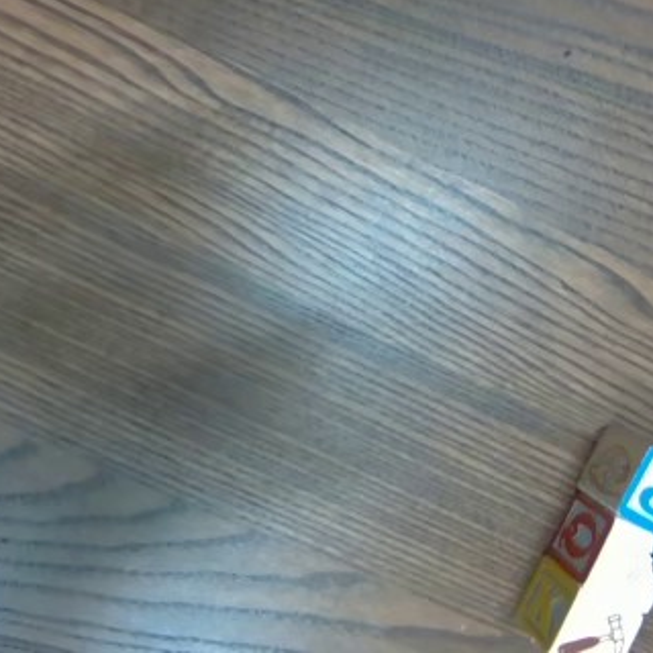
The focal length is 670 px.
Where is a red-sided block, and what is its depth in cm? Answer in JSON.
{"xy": [586, 527], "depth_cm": 26.4}
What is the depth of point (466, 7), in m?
0.264
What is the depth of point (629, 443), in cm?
26.5
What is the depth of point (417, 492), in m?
0.273
